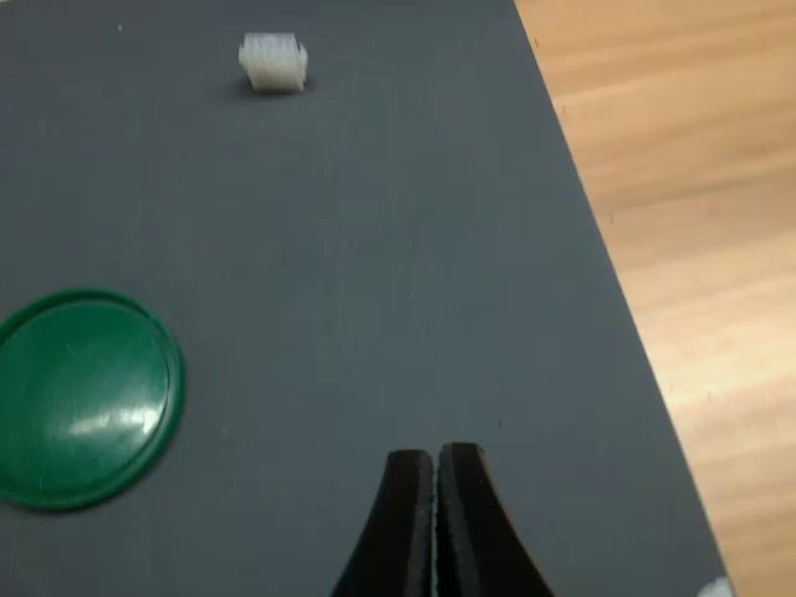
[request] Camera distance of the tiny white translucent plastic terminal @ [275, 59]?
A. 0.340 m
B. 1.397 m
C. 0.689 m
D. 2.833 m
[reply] A.
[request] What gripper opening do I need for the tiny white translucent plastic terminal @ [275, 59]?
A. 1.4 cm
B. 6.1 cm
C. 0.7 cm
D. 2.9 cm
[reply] D.
